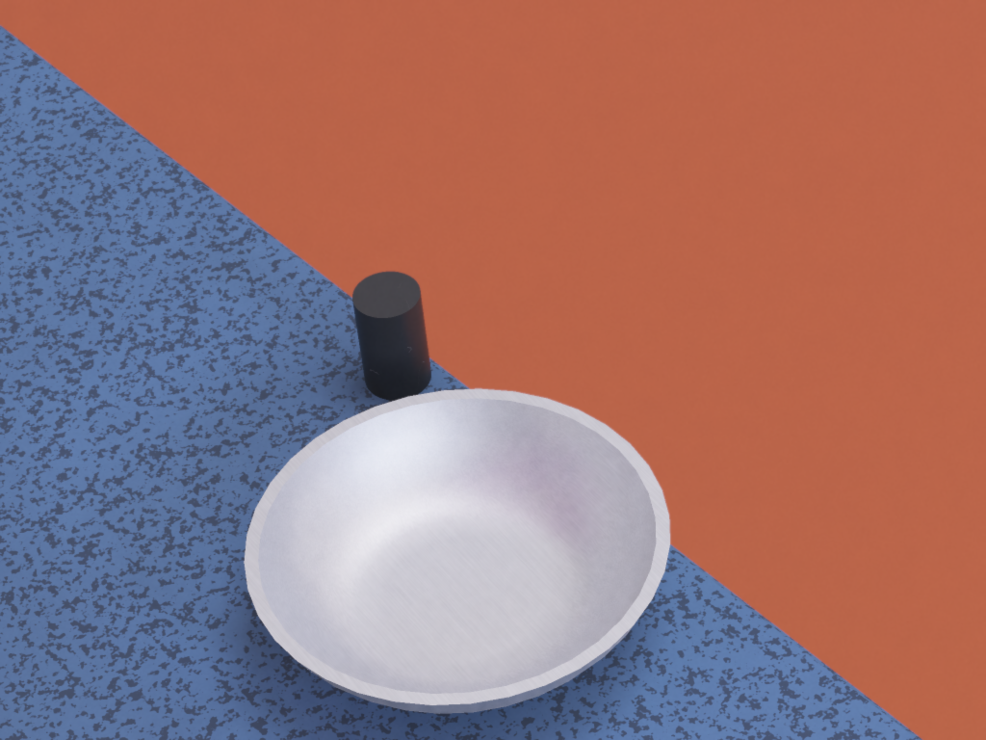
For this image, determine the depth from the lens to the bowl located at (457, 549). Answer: 68.6 centimeters
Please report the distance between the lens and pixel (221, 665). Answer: 67.2 centimeters
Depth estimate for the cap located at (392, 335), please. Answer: 71.2 centimeters
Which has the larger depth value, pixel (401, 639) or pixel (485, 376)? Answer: pixel (485, 376)
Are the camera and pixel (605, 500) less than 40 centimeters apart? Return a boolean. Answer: false
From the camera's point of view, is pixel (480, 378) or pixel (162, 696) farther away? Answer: pixel (480, 378)
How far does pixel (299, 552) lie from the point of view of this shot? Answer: 67.7 centimeters
